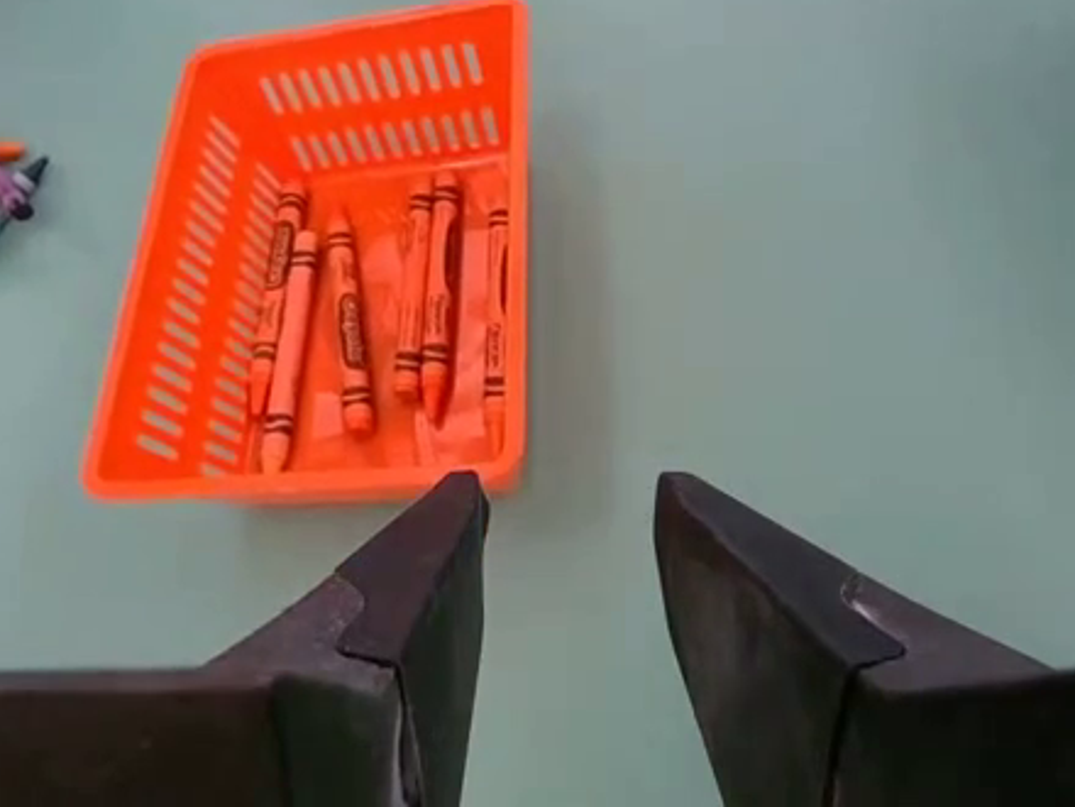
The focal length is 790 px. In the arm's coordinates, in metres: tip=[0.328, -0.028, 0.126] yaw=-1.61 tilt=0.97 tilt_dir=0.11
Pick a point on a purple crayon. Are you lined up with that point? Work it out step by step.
Purple crayon: at (13, 199)
Going straight down, the gripper lands at: (632, 701)
Gap right in the image: about -0.235 m
Gap up in the image: about 0.202 m
Image right, in the arm's axes = (cos(yaw), sin(yaw)) = (cos(-1.61), sin(-1.61)) = (-0.039, -0.999)
Image up, in the arm's axes = (-sin(yaw), cos(yaw)) = (0.999, -0.039)
Move = gap right * image right + gap up * image up = -0.235 * (-0.039, -0.999) + 0.202 * (0.999, -0.039) = (0.211, 0.227) m
Goal = tip + move = (0.328, -0.028) + (0.211, 0.227) = (0.539, 0.199) m
Length of the move = sqrt(0.211^2 + 0.227^2) = 0.310 m
Lined up (within 0.02 m)? 0.310 >= 0.02, so no
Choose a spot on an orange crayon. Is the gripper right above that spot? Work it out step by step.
Orange crayon: at (338, 240)
Going straight down, the gripper lands at: (632, 701)
Gap right in the image: about -0.088 m
Gap up in the image: about 0.157 m
Image right, in the arm's axes = (cos(yaw), sin(yaw)) = (cos(-1.61), sin(-1.61)) = (-0.039, -0.999)
Image up, in the arm's axes = (-sin(yaw), cos(yaw)) = (0.999, -0.039)
Move = gap right * image right + gap up * image up = -0.088 * (-0.039, -0.999) + 0.157 * (0.999, -0.039) = (0.160, 0.082) m
Goal = tip + move = (0.328, -0.028) + (0.160, 0.082) = (0.488, 0.054) m
Length of the move = sqrt(0.160^2 + 0.082^2) = 0.180 m
Lined up (within 0.02 m)? 0.180 >= 0.02, so no
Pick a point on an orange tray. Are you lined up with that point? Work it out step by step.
Orange tray: at (367, 101)
Going straight down, the gripper lands at: (632, 701)
Gap right in the image: about -0.068 m
Gap up in the image: about 0.189 m
Image right, in the arm's axes = (cos(yaw), sin(yaw)) = (cos(-1.61), sin(-1.61)) = (-0.039, -0.999)
Image up, in the arm's axes = (-sin(yaw), cos(yaw)) = (0.999, -0.039)
Move = gap right * image right + gap up * image up = -0.068 * (-0.039, -0.999) + 0.189 * (0.999, -0.039) = (0.191, 0.061) m
Goal = tip + move = (0.328, -0.028) + (0.191, 0.061) = (0.519, 0.033) m
Length of the move = sqrt(0.191^2 + 0.061^2) = 0.201 m
Lined up (within 0.02 m)? 0.201 >= 0.02, so no
